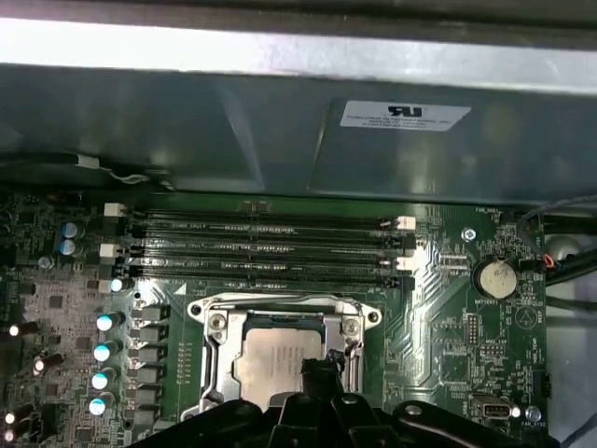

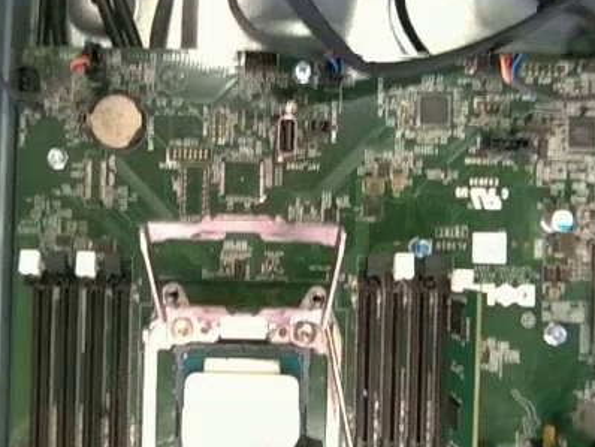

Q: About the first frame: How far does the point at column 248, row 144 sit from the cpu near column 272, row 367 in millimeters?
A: Around 117 mm
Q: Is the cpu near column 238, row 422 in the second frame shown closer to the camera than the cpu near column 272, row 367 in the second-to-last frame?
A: Nope
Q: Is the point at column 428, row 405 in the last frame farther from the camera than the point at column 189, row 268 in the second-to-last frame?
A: Yep
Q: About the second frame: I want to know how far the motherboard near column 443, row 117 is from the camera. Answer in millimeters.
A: Around 237 mm
